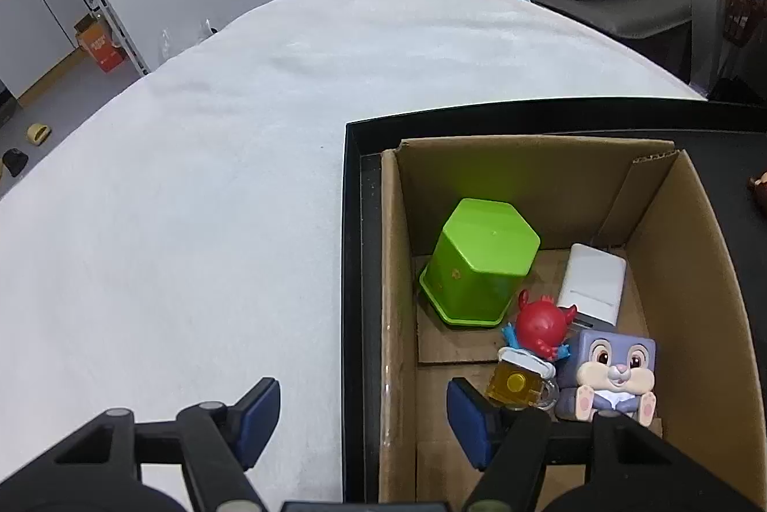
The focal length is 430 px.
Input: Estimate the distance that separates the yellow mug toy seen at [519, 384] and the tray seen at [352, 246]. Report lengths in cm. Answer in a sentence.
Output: From the yellow mug toy seen at [519, 384] to the tray seen at [352, 246] it is 14cm.
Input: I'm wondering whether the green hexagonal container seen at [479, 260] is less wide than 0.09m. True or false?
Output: True.
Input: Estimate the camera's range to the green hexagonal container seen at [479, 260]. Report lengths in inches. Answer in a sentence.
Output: The green hexagonal container seen at [479, 260] has a depth from the camera of 8in.
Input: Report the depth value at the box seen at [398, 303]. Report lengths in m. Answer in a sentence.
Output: Seen from the camera, the box seen at [398, 303] lies at a depth of 0.17m.
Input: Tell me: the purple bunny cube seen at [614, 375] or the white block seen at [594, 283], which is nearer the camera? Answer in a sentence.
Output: The nearer to the camera, of the purple bunny cube seen at [614, 375] and the white block seen at [594, 283], is the purple bunny cube.
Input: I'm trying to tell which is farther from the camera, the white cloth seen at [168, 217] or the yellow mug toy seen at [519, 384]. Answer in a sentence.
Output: Between the white cloth seen at [168, 217] and the yellow mug toy seen at [519, 384], the one lying at greater depth is the white cloth.
